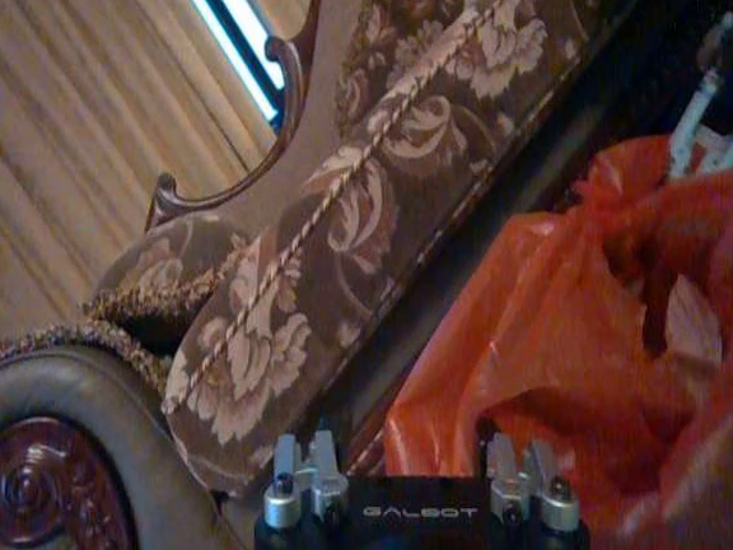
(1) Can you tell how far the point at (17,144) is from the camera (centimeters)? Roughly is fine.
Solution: 196 cm
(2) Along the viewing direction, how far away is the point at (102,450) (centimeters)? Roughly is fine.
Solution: 66 cm
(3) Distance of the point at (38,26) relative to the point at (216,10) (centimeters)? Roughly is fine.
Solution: 78 cm
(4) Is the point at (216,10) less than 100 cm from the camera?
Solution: No
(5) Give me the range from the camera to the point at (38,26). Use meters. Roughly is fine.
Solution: 2.00 m
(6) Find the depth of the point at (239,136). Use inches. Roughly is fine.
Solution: 84 in
